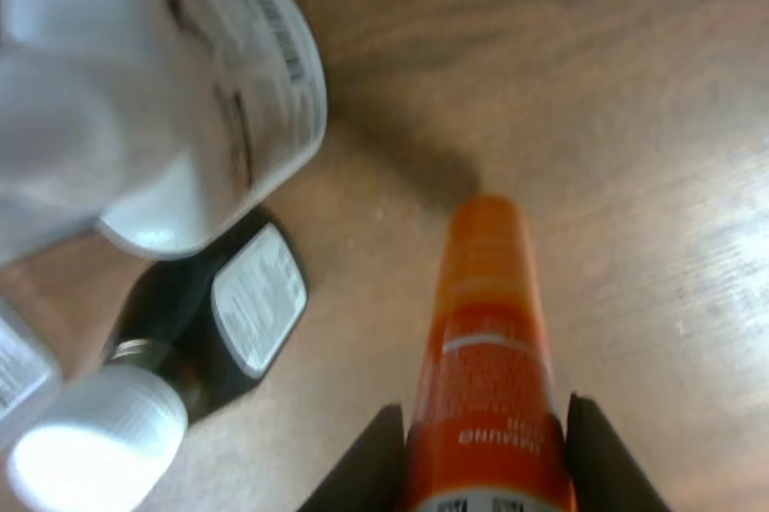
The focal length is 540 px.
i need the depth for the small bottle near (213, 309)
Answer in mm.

About 156 millimeters.

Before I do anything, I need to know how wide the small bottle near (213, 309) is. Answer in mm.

My estimate is 34 millimeters.

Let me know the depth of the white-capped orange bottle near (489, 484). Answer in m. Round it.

It's roughly 0.07 meters from the lens.

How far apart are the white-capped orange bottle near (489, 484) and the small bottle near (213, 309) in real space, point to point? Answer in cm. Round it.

It comes to 12 centimeters.

